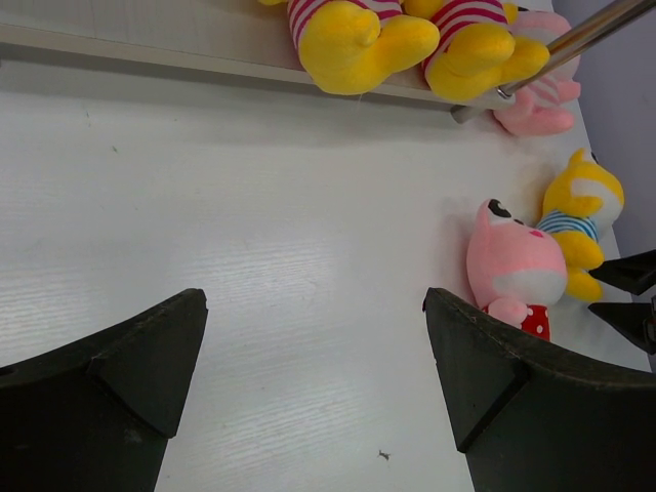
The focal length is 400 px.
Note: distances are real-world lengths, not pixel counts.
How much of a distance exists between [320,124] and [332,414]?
0.261 m

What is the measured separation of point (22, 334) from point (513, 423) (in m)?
0.269

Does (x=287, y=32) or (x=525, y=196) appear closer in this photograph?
(x=287, y=32)

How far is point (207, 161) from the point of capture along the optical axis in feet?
1.042

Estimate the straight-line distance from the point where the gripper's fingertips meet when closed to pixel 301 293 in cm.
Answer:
18.8

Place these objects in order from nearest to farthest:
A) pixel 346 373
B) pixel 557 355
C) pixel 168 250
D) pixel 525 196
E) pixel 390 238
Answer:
pixel 557 355 < pixel 168 250 < pixel 346 373 < pixel 390 238 < pixel 525 196

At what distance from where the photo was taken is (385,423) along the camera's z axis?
0.351 m

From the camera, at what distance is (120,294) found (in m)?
0.266

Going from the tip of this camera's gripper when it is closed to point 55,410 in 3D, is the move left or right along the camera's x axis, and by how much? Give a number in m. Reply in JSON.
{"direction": "left", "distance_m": 0.042}

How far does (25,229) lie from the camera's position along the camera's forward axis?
246mm

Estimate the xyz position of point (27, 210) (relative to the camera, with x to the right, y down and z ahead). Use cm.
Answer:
(-19.1, -2.6, 24.9)

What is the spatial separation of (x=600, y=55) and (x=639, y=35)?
0.055 meters

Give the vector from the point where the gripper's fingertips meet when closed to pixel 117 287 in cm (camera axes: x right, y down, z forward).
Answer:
(-13.7, 0.8, 11.6)

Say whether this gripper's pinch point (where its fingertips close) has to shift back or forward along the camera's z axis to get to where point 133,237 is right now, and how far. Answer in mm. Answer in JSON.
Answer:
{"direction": "forward", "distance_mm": 128}

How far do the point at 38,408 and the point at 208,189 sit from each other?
10.37 inches

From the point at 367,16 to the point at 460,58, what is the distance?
0.120 metres

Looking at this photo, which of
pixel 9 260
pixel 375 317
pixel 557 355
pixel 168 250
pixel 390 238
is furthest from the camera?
pixel 390 238

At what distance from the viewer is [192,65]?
0.267 metres

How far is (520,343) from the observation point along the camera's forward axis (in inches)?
3.52

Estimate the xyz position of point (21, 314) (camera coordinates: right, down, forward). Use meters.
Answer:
(-0.185, 0.037, 0.237)

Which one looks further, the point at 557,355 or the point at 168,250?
the point at 168,250

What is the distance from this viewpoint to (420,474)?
0.358 metres

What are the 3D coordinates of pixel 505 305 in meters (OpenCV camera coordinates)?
(0.162, 0.050, 0.371)

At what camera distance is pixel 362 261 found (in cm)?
37.5

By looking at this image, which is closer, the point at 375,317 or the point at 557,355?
the point at 557,355

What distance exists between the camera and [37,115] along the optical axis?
0.263 m

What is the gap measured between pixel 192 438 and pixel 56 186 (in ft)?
0.623
